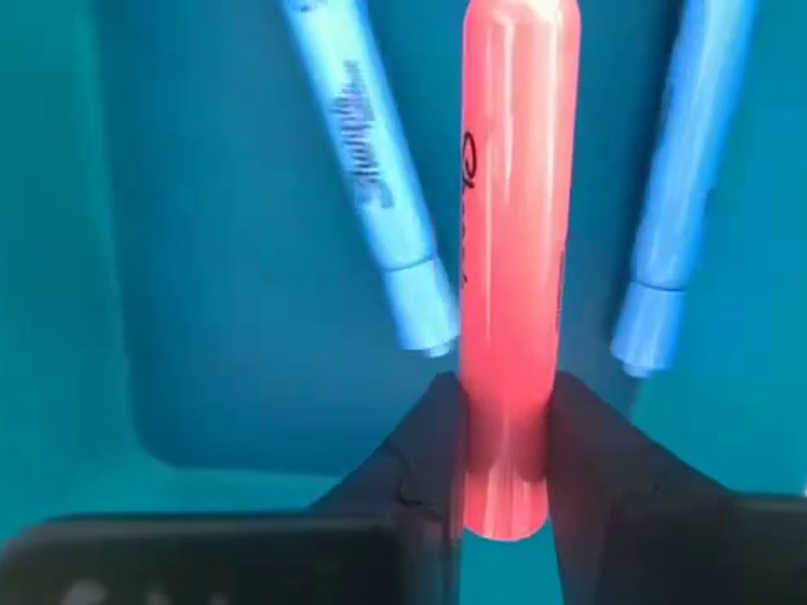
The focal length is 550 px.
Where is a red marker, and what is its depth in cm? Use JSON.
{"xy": [522, 32], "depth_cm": 7.5}
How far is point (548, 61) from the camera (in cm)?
7.6
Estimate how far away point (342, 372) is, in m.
0.175
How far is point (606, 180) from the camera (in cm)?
15.8
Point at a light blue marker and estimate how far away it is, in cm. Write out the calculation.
Pixel: (705, 125)
Opposite edges: (649, 178), (708, 191)
Apparent size = √((708 − 649)² + (191 − 178)²) = 60 px
Real size ≈ 1.6 cm
Distance = focal length × real size ÷ apparent size = 550 × 1.6 ÷ 60 = 14.7 cm
